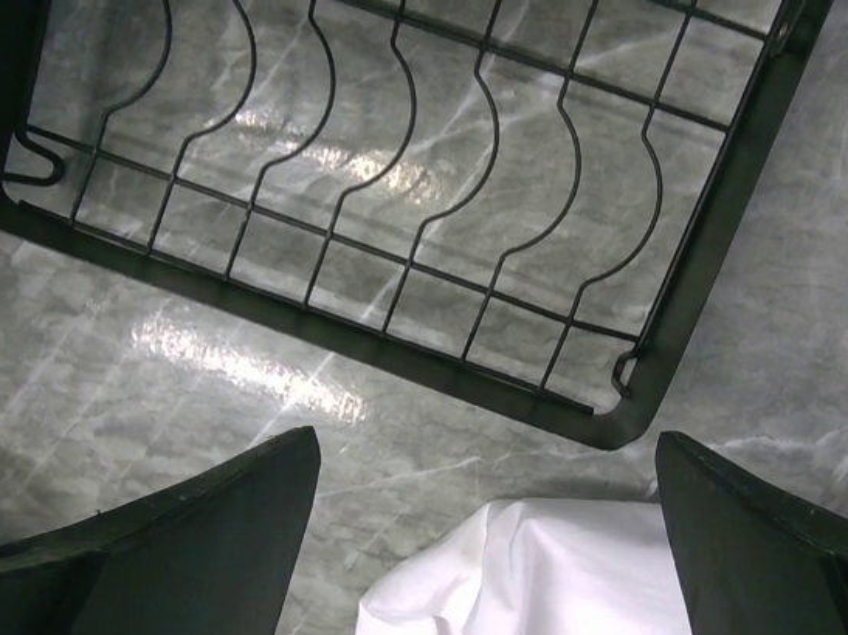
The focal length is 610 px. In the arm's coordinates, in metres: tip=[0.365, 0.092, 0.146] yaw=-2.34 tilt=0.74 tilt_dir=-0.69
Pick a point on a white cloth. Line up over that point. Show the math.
White cloth: at (535, 626)
Where the gripper would land: (517, 367)
Error right in the picture ≈ 0.009 m
Error up in the picture ≈ -0.120 m
Picture right, in the arm's axes = (cos(yaw), sin(yaw)) = (cos(-2.34), sin(-2.34)) = (-0.696, -0.718)
Picture up, in the arm's axes = (-sin(yaw), cos(yaw)) = (0.718, -0.696)
Move = error right × picture right + error up × picture up = 0.009 × (-0.696, -0.718) + (-0.120) × (0.718, -0.696) = (-0.092, 0.077) m
New position = tip + move = (0.365, 0.092) + (-0.092, 0.077) = (0.273, 0.169) m
Length of the move = √((-0.092)² + 0.077²) = 0.120 m
Lined up before moving (within 0.02 m)? 0.120 ≥ 0.02, so no
